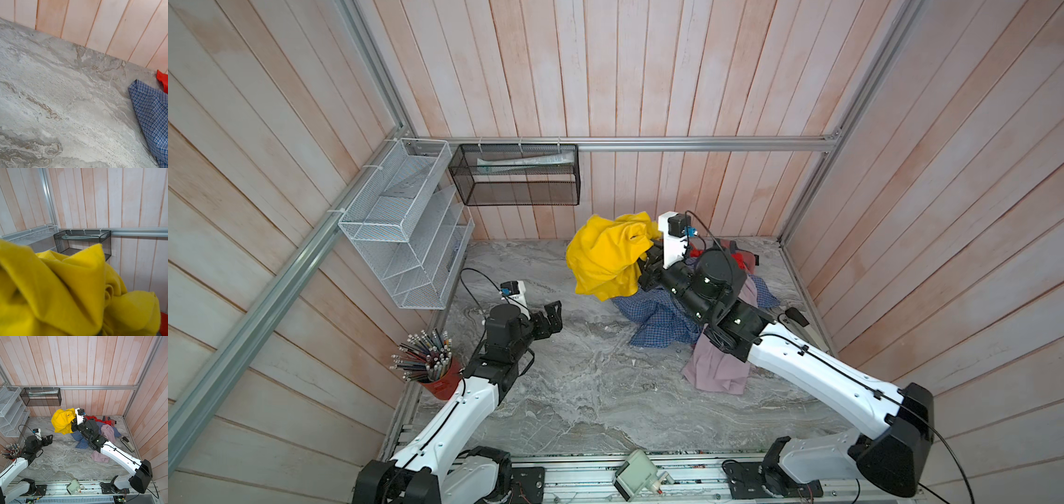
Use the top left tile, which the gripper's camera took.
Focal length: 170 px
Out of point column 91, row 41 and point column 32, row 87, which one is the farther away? Point column 91, row 41.
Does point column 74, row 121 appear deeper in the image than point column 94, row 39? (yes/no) no
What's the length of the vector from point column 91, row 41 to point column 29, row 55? ~0.187 m
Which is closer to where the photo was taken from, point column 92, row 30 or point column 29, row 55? It looks like point column 29, row 55 is nearer.
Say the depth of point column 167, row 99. 0.406 m or so.
